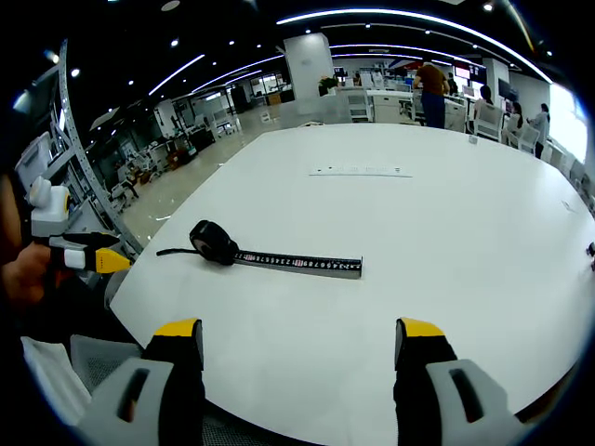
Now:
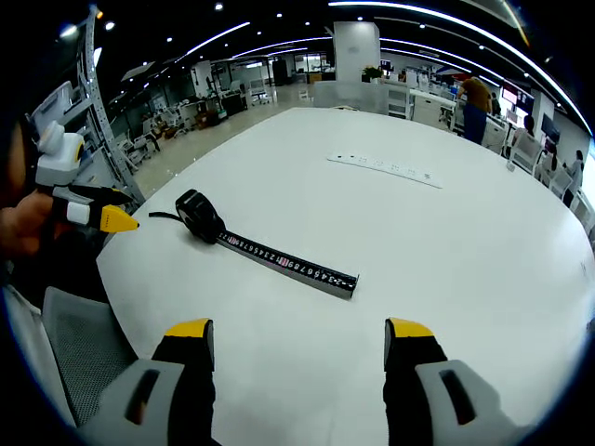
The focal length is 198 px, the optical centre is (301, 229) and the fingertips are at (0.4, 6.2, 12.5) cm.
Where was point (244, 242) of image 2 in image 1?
[260, 256]
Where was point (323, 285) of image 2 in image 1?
[335, 273]
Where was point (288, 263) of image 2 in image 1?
[303, 263]
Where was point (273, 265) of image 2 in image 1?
[290, 267]
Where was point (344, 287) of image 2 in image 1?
[353, 269]
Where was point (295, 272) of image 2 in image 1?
[310, 269]
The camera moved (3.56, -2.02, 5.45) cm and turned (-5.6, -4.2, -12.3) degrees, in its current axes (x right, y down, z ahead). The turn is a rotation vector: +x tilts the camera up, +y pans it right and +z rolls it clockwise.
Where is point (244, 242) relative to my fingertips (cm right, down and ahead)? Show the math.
In image 1: (260, 256)
Lens distortion: small
With the camera's turn undone = (260, 256) rotated by (5.6, 4.2, 12.3) degrees = (272, 229)
Parallax in x = 272 − 244 = 28 px
Pixels from centre = 272 − 301 = -29 px
Depth = (focal length × move right − pixels from centre × move ahead) ÷ parallax = (198 × 3.56 − (-29) × 5.45) ÷ 28 = (704.88 − (-158.05)) ÷ 28 = 862.93 ÷ 28 = 30.8 cm
Right of the camera ≈ -9.2 cm
Down from the camera ≈ 2.2 cm
Offset = (right, down, depth) − fingertips = (-9.2, 2.2, 30.8) − (0.4, 6.2, 12.5) = (-9.6, -4.0, 18.3) cm
Would the fingertips close on that exact spot? no
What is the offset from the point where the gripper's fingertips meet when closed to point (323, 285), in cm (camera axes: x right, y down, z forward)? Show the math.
In image 1: (335, 273)
Lens distortion: small
With the camera's turn undone = (335, 273) rotated by (5.6, 4.2, 12.3) degrees = (341, 261)
Parallax in y = 261 − 285 = -24 px
Pixels from centre = 261 − 229 = 32 px
Depth = (focal length × move down − pixels from centre × move ahead) ÷ parallax = (198 × (-2.02) − 32 × 5.45) ÷ (-24) = (-399.96 − 174.4) ÷ (-24) = -574.36 ÷ (-24) = 23.9 cm
Right of the camera ≈ 2.7 cm
Down from the camera ≈ 7.0 cm
Offset = (right, down, depth) − fingertips = (2.7, 7.0, 23.9) − (0.4, 6.2, 12.5) = (2.3, 0.8, 11.4) cm
Would the fingertips close on that exact spot? no
